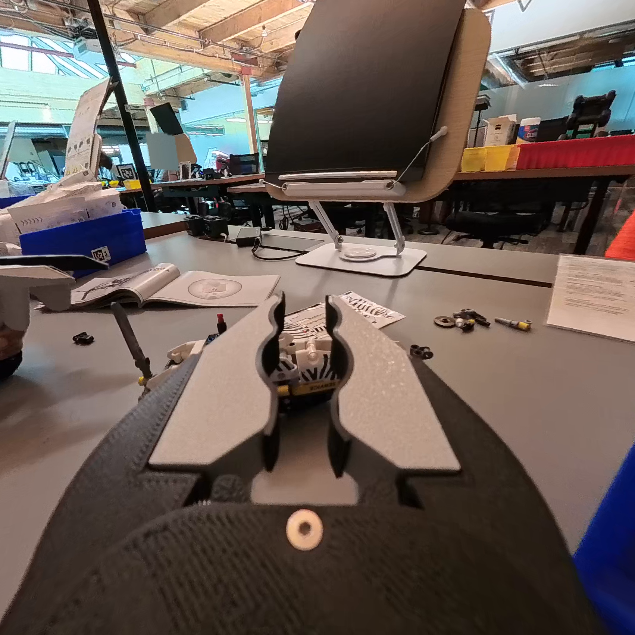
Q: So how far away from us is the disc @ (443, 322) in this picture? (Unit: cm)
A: 36.0
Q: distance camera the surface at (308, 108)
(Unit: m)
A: 0.510
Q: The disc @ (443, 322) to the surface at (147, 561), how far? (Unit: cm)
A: 36.2
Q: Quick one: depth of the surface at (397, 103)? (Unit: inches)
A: 16.7
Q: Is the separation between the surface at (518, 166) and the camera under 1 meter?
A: Nope.
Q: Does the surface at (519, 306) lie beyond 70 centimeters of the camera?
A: Nope.
